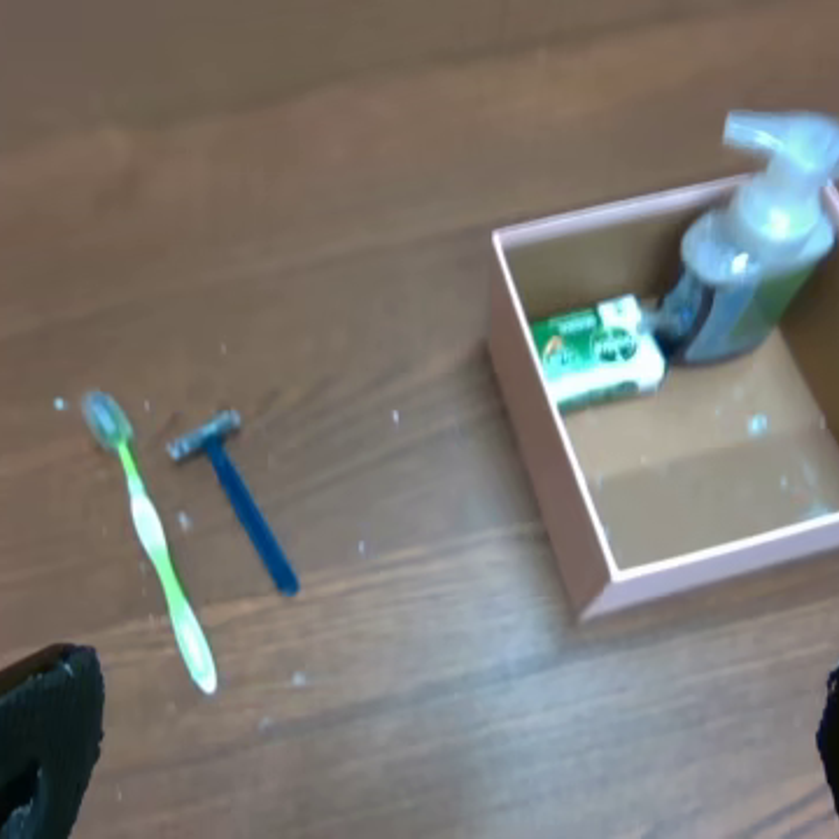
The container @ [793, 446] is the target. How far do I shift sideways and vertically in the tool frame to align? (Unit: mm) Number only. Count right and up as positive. [200, -138]
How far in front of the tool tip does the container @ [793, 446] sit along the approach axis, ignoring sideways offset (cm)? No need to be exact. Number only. 33
